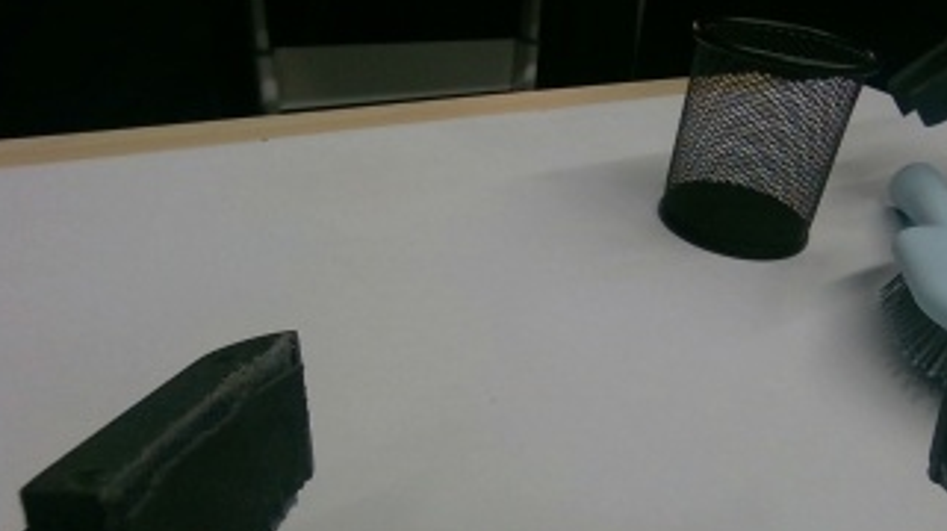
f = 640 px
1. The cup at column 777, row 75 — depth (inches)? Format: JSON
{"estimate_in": 10.9}
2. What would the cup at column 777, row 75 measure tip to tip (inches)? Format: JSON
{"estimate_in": 4.8}
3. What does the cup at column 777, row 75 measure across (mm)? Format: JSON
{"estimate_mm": 75}
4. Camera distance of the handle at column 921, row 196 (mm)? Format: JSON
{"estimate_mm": 356}
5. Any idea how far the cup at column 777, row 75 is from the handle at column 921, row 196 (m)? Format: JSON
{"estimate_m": 0.139}
